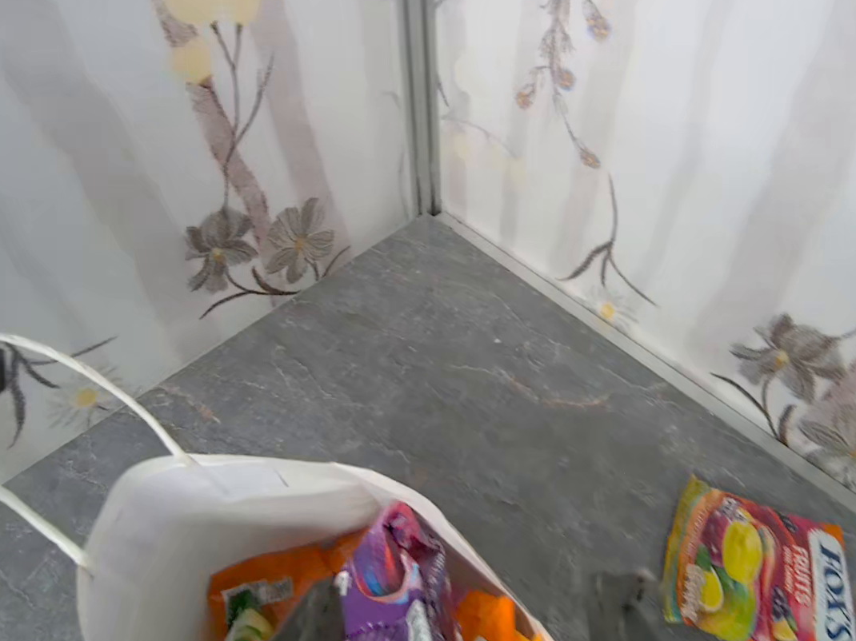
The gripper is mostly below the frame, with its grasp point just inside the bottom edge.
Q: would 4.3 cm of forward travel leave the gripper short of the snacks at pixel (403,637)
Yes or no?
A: Yes.
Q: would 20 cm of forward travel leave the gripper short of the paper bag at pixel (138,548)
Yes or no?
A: No.
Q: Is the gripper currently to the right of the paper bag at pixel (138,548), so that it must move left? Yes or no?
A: Yes.
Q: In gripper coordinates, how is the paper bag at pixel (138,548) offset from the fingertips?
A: Move the gripper 15.4 cm to the left, 12.6 cm down and 12.1 cm forward.
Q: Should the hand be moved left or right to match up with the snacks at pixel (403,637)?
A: Left, I think.
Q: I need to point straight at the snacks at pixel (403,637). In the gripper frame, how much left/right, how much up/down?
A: The in-plane displacement from the gripper axis to the snacks at pixel (403,637) amounts to 2.4 cm to the left and 15.0 cm down.
